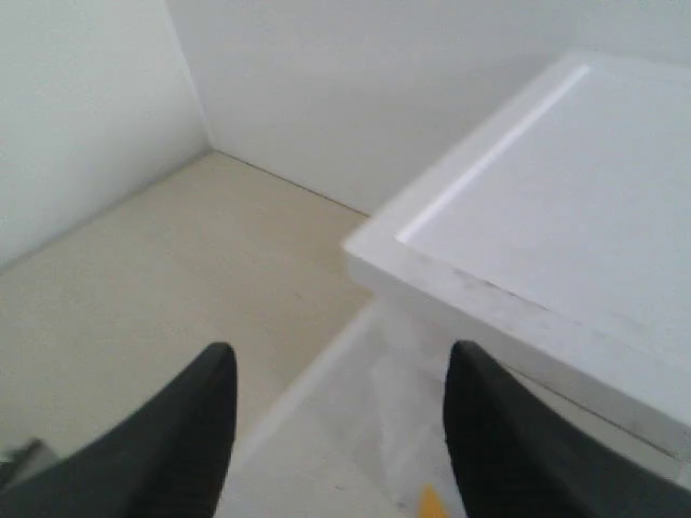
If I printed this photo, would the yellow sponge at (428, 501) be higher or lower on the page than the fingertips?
In the photo, the yellow sponge at (428, 501) appears lower than the fingertips.
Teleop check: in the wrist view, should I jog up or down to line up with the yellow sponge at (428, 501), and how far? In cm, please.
Looks like 24.1 cm down.
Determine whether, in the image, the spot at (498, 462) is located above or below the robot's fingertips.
The spot at (498, 462) appears below the robot's fingertips in the image.
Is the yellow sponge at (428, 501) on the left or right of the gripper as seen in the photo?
Right, judging by the image.
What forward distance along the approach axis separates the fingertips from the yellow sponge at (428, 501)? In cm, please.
Still 19.3 cm.
